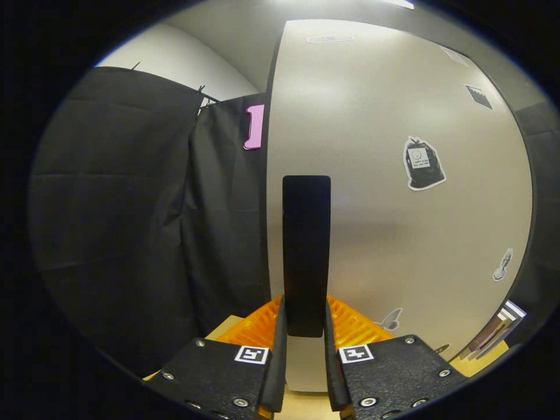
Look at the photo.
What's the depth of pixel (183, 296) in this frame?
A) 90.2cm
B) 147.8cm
A
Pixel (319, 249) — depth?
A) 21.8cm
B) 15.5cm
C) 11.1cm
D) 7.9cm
C
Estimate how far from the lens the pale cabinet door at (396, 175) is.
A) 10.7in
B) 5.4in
B
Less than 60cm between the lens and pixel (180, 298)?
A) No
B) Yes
A
